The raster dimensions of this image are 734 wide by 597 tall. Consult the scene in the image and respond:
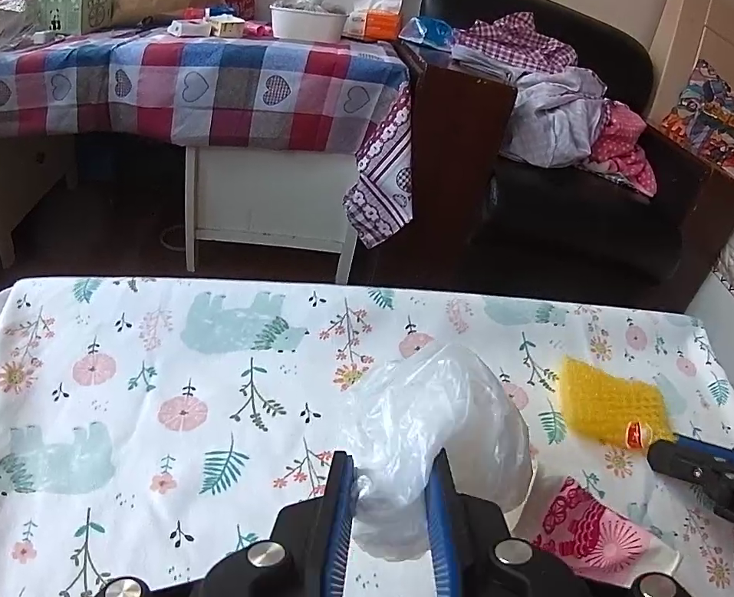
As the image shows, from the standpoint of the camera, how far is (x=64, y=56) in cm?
68.4

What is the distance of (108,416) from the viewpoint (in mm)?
193

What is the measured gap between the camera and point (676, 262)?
1.012 m

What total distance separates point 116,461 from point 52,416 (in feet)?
0.144

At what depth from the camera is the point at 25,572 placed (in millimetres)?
124

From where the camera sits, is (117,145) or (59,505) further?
(117,145)

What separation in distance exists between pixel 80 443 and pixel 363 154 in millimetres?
784

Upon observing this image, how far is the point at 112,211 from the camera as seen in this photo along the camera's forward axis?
3.968 feet

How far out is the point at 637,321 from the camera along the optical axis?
1.080 feet

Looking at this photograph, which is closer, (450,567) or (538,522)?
(450,567)

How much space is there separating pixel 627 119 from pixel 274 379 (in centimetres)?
121.4

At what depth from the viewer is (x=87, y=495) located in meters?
0.160

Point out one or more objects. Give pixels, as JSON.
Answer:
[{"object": "crumpled clear plastic bag", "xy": [441, 424]}]

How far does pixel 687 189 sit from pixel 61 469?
50.78 inches

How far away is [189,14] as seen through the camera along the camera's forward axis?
0.913 m

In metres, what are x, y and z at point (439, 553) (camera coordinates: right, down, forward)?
(0.014, 0.049, 0.080)

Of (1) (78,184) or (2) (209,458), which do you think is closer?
(2) (209,458)

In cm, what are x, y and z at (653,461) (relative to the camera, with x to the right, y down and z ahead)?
(16.3, 8.9, 22.1)
